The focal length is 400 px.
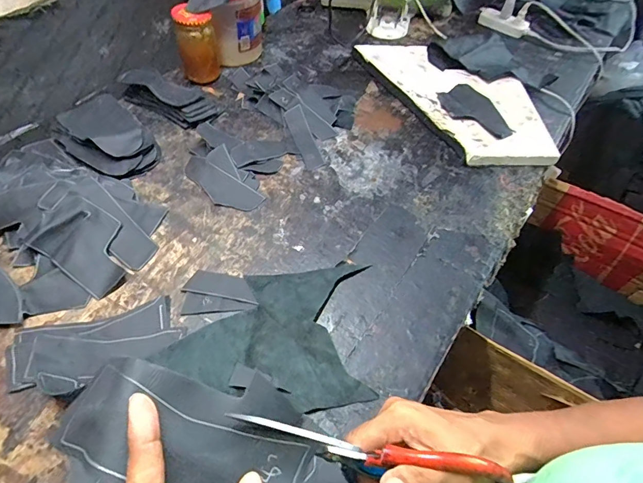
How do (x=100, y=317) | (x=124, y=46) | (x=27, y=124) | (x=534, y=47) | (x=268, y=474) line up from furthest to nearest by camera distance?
(x=534, y=47) → (x=124, y=46) → (x=27, y=124) → (x=100, y=317) → (x=268, y=474)

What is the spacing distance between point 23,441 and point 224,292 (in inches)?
8.56

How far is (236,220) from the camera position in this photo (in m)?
0.51

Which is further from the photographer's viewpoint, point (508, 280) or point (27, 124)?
point (508, 280)

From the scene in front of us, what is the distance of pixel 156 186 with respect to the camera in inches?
21.32

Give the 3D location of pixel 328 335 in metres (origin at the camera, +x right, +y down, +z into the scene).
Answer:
(0.007, 0.096, 0.409)

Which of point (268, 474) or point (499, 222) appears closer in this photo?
point (268, 474)

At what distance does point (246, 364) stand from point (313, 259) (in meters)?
0.15

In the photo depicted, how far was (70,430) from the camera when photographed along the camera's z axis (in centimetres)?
20.6

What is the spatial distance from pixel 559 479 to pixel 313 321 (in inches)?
9.58

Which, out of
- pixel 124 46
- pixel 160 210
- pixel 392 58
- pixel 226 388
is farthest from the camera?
pixel 392 58

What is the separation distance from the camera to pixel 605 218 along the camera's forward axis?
2.283ft

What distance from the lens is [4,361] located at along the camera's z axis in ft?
1.27

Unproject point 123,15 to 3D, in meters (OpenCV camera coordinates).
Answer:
(-0.318, -0.363, 0.629)

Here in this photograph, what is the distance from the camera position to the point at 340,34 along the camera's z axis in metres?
0.83

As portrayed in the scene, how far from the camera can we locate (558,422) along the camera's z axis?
1.040 feet

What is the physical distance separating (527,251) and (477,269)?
15.90 inches

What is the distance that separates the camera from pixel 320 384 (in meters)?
0.39

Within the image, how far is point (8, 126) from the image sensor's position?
0.58 meters

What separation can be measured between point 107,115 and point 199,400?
1.744ft

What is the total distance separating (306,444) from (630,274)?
762mm

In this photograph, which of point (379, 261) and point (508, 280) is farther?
point (508, 280)

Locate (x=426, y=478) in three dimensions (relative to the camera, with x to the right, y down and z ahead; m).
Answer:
(0.060, 0.137, 0.234)
